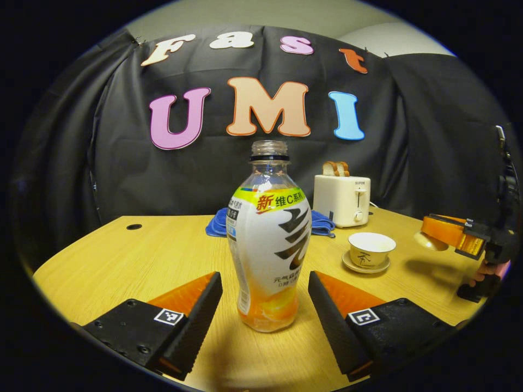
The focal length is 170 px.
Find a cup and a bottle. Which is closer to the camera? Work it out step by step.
Cup: at (365, 259), depth ≈ 24.7 cm
Bottle: at (268, 215), depth ≈ 11.1 cm
Depths: 11.1 < 24.7
Closer: bottle
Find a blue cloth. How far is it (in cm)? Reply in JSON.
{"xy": [323, 225], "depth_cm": 47.2}
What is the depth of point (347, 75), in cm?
70.5
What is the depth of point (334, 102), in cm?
70.9
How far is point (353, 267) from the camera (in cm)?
25.5
